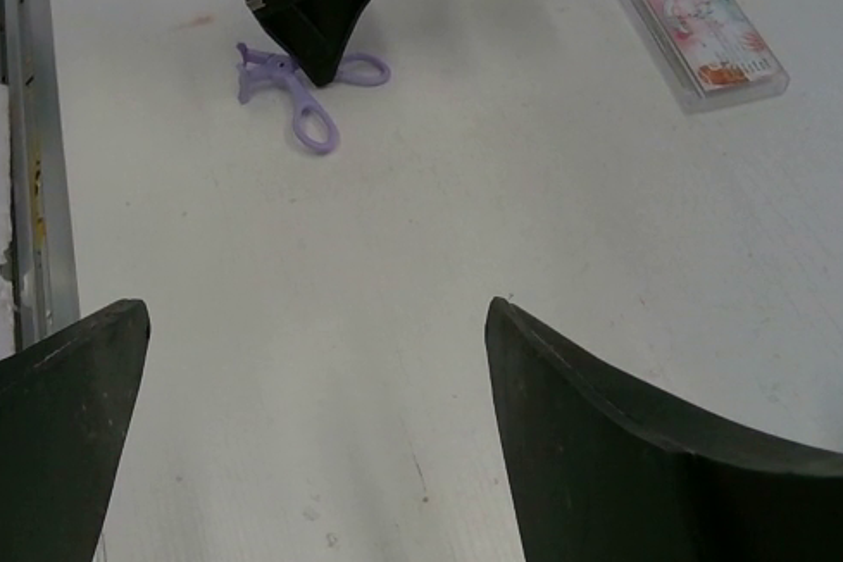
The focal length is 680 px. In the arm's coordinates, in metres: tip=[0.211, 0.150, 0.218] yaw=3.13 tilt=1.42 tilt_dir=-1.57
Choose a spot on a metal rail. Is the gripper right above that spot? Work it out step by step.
Metal rail: pixel (24, 80)
Going straight down, the gripper lands at: (353, 492)
Offset right in the picture: about -0.234 m
Offset up in the picture: about 0.278 m
Picture right, in the arm's axes = (cos(yaw), sin(yaw)) = (cos(3.13), sin(3.13)) = (-1.000, 0.012)
Picture up, in the arm's axes = (-sin(yaw), cos(yaw)) = (-0.012, -1.000)
Move = offset right * picture right + offset up * picture up = -0.234 * (-1.000, 0.012) + 0.278 * (-0.012, -1.000) = (0.231, -0.281) m
New position = tip + move = (0.211, 0.150) + (0.231, -0.281) = (0.442, -0.131) m
Distance to move = sqrt(0.231^2 + (-0.281)^2) = 0.364 m
Lined up (within 0.02 m)? 0.364 >= 0.02, so no
